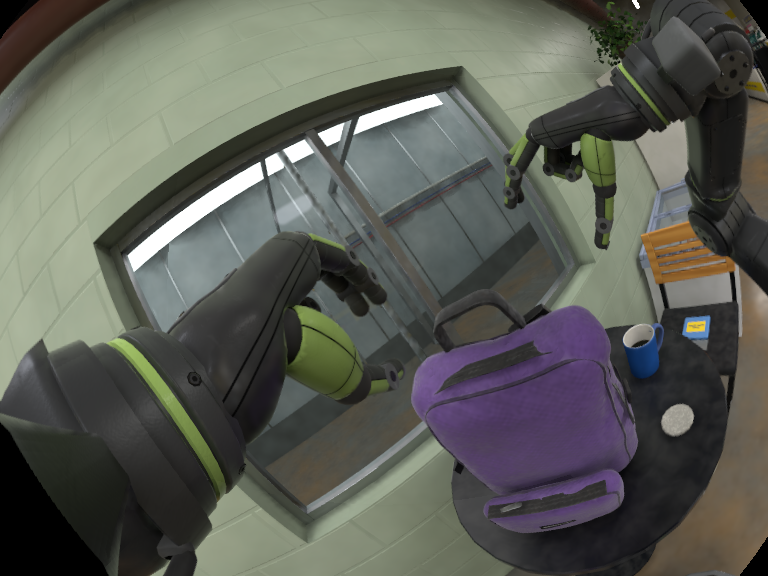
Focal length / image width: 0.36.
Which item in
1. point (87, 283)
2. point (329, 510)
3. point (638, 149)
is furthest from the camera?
point (638, 149)

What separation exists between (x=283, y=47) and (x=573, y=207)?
1.405 m

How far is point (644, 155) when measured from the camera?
61.46 inches

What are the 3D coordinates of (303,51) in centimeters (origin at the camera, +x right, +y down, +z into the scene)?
(-30.5, -89.5, 74.1)

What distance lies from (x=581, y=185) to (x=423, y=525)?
161.8cm

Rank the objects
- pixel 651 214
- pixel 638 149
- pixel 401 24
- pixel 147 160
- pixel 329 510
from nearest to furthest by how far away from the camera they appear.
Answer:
pixel 147 160
pixel 329 510
pixel 401 24
pixel 651 214
pixel 638 149

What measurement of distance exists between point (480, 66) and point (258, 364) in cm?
153.8

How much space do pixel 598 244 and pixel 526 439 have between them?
0.698 ft

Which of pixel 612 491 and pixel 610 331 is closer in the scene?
pixel 612 491

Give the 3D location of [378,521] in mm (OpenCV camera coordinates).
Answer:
(-17, 713, 631)

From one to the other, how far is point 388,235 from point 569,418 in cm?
72.4

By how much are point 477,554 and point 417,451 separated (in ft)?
2.076

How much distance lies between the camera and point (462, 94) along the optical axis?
1.044 meters

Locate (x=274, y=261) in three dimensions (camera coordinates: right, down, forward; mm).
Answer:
(-44, -11, 105)

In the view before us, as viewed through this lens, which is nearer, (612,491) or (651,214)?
(612,491)

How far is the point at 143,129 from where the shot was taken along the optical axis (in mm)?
552

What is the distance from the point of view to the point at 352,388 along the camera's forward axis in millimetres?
116

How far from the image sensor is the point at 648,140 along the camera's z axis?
4.710ft

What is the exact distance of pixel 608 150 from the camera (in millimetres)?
139

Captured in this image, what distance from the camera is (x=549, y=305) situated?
1.019 meters

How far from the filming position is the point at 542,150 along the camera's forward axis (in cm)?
101.2

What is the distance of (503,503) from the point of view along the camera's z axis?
0.262 metres

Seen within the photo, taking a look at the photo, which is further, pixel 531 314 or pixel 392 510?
pixel 392 510
